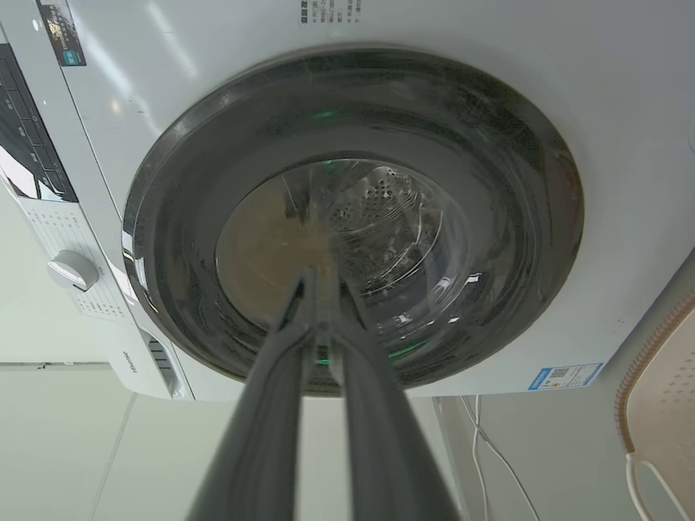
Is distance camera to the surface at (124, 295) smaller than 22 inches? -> Yep.
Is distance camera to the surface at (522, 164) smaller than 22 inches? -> Yep.
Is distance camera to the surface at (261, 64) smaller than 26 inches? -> Yep.
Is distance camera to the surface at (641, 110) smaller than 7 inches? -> Nope.
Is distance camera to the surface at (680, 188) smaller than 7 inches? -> Nope.
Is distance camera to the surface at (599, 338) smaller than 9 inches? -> Nope.
